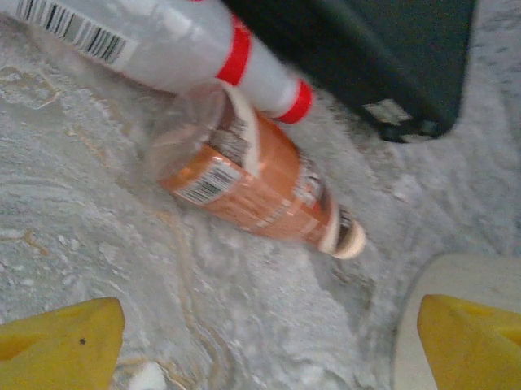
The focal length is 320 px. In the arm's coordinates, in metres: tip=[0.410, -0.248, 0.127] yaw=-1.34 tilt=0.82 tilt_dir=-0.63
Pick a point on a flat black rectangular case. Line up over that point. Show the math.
Flat black rectangular case: pixel (366, 57)
Going straight down, the gripper lands at: (148, 266)
Gap right in the image ≈ 0.113 m
Gap up in the image ≈ 0.127 m
Image right, in the arm's axes = (cos(yaw), sin(yaw)) = (cos(-1.34), sin(-1.34)) = (0.229, -0.973)
Image up, in the arm's axes = (-sin(yaw), cos(yaw)) = (0.973, 0.229)
Move = gap right × image right + gap up × image up = 0.113 × (0.229, -0.973) + 0.127 × (0.973, 0.229) = (0.149, -0.081) m
Target = tip + move = (0.410, -0.248) + (0.149, -0.081) = (0.559, -0.329) m
Distance to move = √(0.149² + (-0.081)²) = 0.170 m
Already lined up (within 0.02 m)? 0.170 ≥ 0.02, so no
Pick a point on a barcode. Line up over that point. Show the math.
Barcode: pixel (83, 32)
Going straight down, the gripper lands at: (148, 266)
Gap right in the image ≈ -0.040 m
Gap up in the image ≈ 0.100 m
Image right, in the arm's axes = (cos(yaw), sin(yaw)) = (cos(-1.34), sin(-1.34)) = (0.229, -0.973)
Image up, in the arm's axes = (-sin(yaw), cos(yaw)) = (0.973, 0.229)
Move = gap right × image right + gap up × image up = -0.040 × (0.229, -0.973) + 0.100 × (0.973, 0.229) = (0.088, 0.062) m
Target = tip + move = (0.410, -0.248) + (0.088, 0.062) = (0.498, -0.186) m
Distance to move = √(0.088² + 0.062²) = 0.108 m
Already lined up (within 0.02 m)? 0.108 ≥ 0.02, so no
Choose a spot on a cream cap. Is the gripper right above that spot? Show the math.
Cream cap: pixel (351, 242)
Going straight down, the gripper lands at: (148, 266)
Gap right in the image ≈ 0.132 m
Gap up in the image ≈ 0.007 m
Image right, in the arm's axes = (cos(yaw), sin(yaw)) = (cos(-1.34), sin(-1.34)) = (0.229, -0.973)
Image up, in the arm's axes = (-sin(yaw), cos(yaw)) = (0.973, 0.229)
Move = gap right × image right + gap up × image up = 0.132 × (0.229, -0.973) + 0.007 × (0.973, 0.229) = (0.037, -0.127) m
Target = tip + move = (0.410, -0.248) + (0.037, -0.127) = (0.447, -0.375) m
Distance to move = √(0.037² + (-0.127)²) = 0.132 m
Lined up (within 0.02 m)? 0.132 ≥ 0.02, so no
